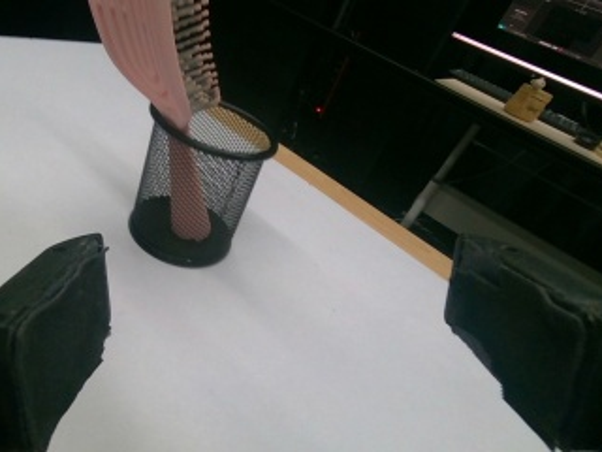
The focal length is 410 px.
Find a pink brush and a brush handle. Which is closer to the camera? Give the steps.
Pink brush: at (151, 31), depth ≈ 19.3 cm
Brush handle: at (187, 200), depth ≈ 27.2 cm
Compare the depths: 19.3 < 27.2
Closer: pink brush
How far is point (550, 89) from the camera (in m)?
1.346
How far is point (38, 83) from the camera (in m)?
0.446
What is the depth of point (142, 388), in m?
0.217
